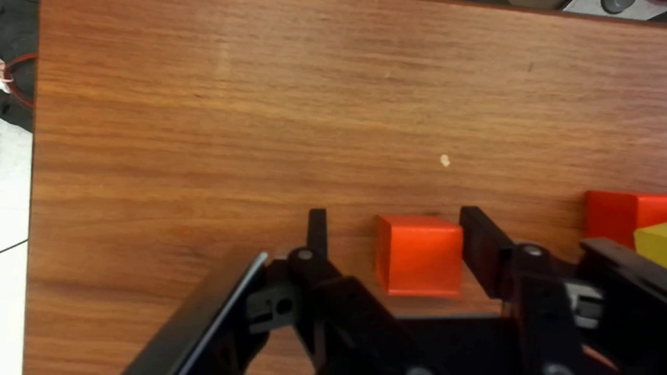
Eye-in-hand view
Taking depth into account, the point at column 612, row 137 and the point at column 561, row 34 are 5.9 cm apart.
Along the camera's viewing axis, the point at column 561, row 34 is 19.0 cm out.
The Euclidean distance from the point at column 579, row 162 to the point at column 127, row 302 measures 23.8 cm.
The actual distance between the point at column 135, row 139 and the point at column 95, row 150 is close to 2.0 cm.
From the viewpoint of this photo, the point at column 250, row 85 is 18.5 cm away.
